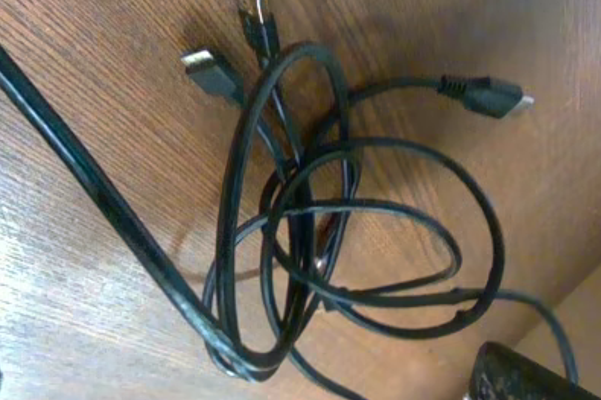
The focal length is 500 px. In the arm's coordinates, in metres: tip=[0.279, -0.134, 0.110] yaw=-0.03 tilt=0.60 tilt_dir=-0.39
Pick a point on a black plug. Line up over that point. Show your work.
Black plug: at (495, 98)
Spot straight below the gripper: (58, 102)
Gap right in the image ≈ 0.220 m
Gap up in the image ≈ -0.039 m
Image right, in the arm's axes = (cos(yaw), sin(yaw)) = (cos(-0.03), sin(-0.03)) = (1.000, -0.030)
Image up, in the arm's axes = (-sin(yaw), cos(yaw)) = (0.030, 1.000)
Move = gap right · image right + gap up · image up = 0.220 · (1.000, -0.030) + (-0.039) · (0.030, 1.000) = (0.219, -0.046) m
Goal = tip + move = (0.279, -0.134) + (0.219, -0.046) = (0.498, -0.180) m
Length of the move = √(0.219² + (-0.046)²) = 0.224 m
Lined up already (within 0.02 m)? 0.224 ≥ 0.02, so no
